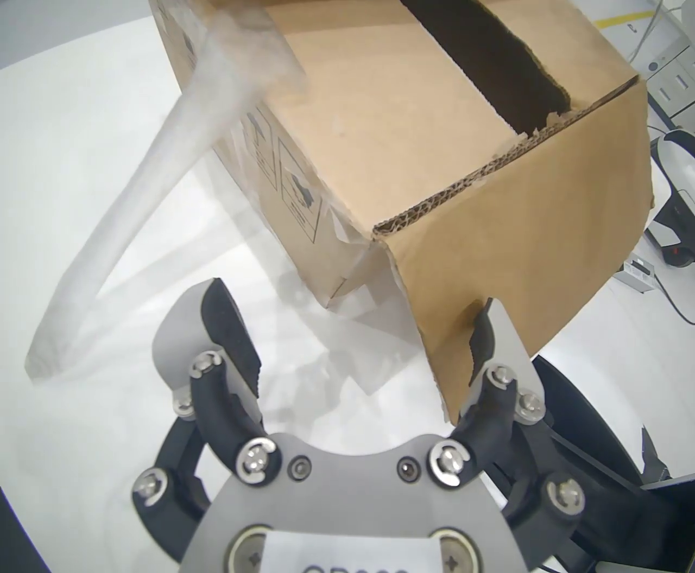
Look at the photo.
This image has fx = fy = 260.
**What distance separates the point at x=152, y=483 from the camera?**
6.5 cm

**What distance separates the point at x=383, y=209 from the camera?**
10.1 cm

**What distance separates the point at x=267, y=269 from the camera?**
24.4 cm

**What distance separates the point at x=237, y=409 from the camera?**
7.4 cm

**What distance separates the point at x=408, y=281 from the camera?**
10.2 cm

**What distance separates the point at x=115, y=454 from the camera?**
18.4 cm

